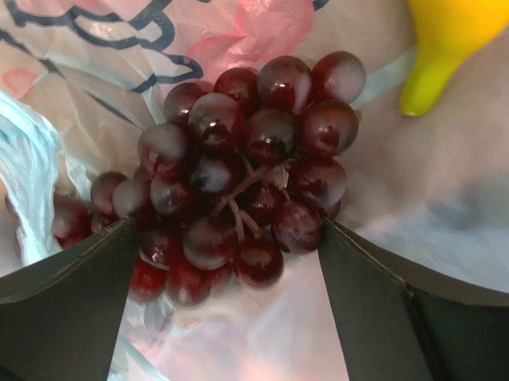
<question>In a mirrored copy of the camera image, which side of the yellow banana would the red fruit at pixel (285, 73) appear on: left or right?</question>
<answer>Right.</answer>
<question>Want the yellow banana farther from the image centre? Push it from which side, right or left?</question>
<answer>Left.</answer>
